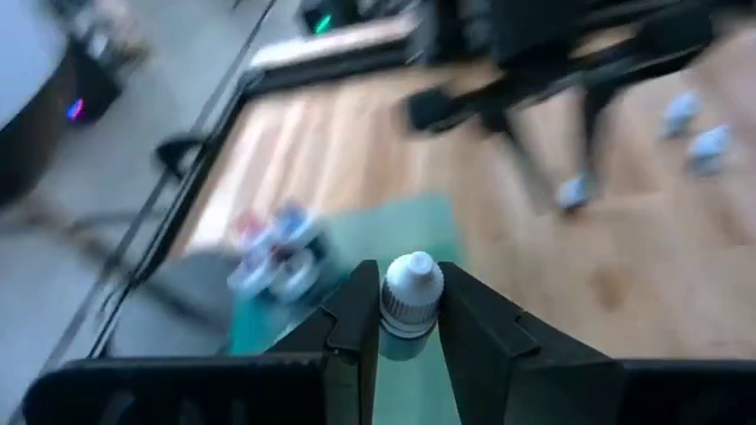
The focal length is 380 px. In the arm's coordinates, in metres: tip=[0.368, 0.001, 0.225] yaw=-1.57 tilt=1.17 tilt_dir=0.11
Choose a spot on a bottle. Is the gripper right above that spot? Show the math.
Bottle: pixel (411, 294)
Going straight down, the gripper lands at: (415, 283)
Gap right in the image ≈ 0.001 m
Gap up in the image ≈ -0.012 m
Image right, in the arm's axes = (cos(yaw), sin(yaw)) = (cos(-1.57), sin(-1.57)) = (0.001, -1.000)
Image up, in the arm's axes = (-sin(yaw), cos(yaw)) = (1.000, 0.001)
Move = gap right × image right + gap up × image up = 0.001 × (0.001, -1.000) + (-0.012) × (1.000, 0.001) = (-0.012, -0.001) m
Target = tip + move = (0.368, 0.001) + (-0.012, -0.001) = (0.356, 0.000) m
Distance to move = √((-0.012)² + (-0.001)²) = 0.012 m
Lined up (within 0.02 m)? 0.012 < 0.02, so yes
